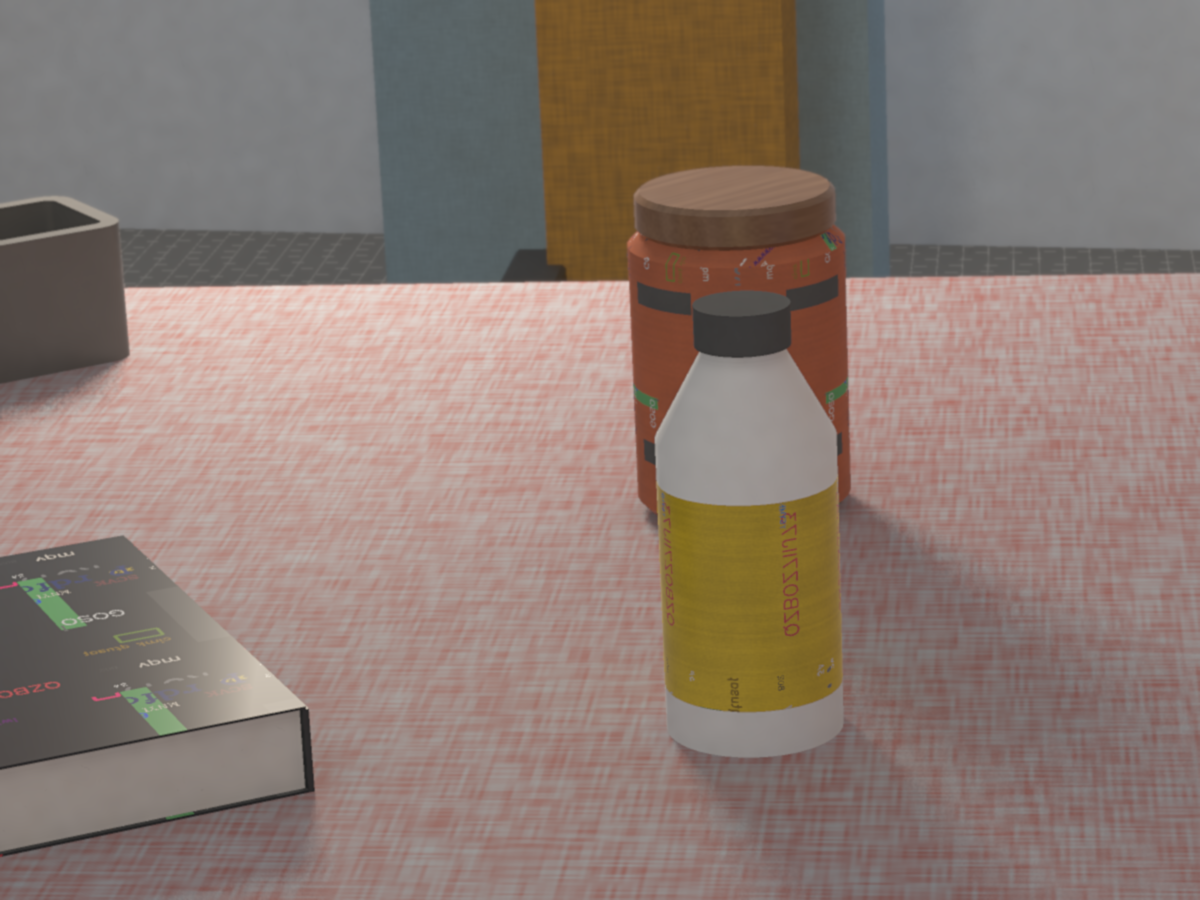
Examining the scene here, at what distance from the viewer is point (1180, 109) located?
14.920ft

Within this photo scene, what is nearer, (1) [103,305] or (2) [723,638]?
(2) [723,638]

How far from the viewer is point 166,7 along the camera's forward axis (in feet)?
15.91

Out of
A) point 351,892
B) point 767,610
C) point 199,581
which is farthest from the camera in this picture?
point 199,581

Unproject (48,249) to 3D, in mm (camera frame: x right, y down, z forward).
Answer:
(-238, -86, 1548)

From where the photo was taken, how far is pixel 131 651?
1144mm

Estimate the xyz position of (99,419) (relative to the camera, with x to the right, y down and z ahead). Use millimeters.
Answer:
(-208, -13, 1493)

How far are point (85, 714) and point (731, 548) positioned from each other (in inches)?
7.99

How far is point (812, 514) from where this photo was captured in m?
1.09

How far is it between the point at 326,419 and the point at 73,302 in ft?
0.49

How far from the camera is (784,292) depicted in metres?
1.29

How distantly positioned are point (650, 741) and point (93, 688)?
0.572 feet

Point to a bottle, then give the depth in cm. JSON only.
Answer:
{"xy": [749, 541], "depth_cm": 109.0}

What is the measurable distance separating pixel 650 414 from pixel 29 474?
26.9 cm

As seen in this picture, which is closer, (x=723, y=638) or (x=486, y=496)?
(x=723, y=638)

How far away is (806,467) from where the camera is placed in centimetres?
108.9

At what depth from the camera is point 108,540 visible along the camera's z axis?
125.2cm

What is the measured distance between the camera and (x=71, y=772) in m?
1.07
